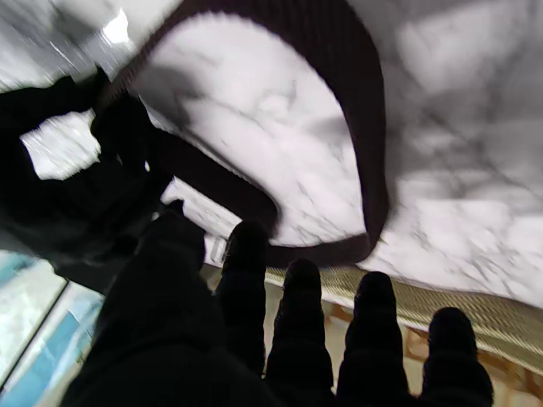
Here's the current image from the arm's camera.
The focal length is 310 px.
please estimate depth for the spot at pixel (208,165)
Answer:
about 10.1 in
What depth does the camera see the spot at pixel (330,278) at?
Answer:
about 13.6 in
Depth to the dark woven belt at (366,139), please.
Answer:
about 5.9 in
